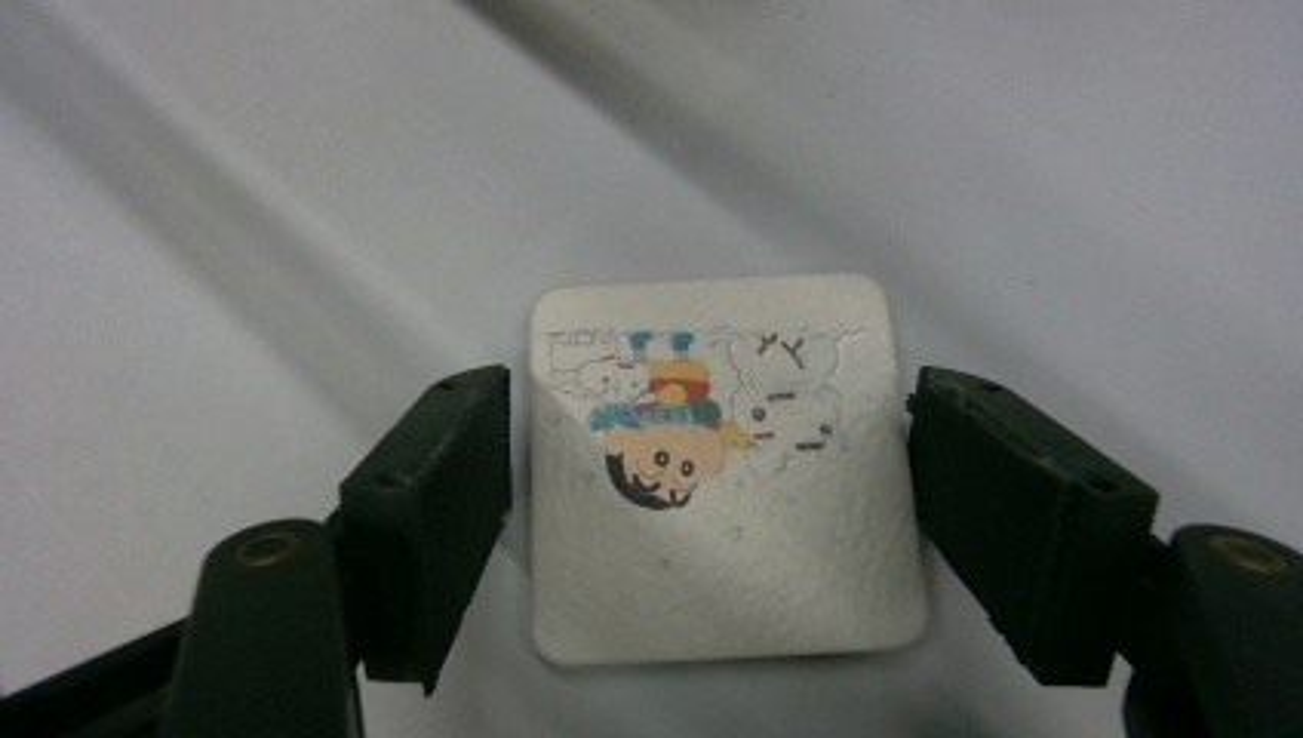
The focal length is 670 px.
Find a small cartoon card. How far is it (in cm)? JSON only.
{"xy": [726, 533], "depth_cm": 10.0}
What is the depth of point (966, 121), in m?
0.119
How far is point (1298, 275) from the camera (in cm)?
11.1
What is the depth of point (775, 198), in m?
0.116
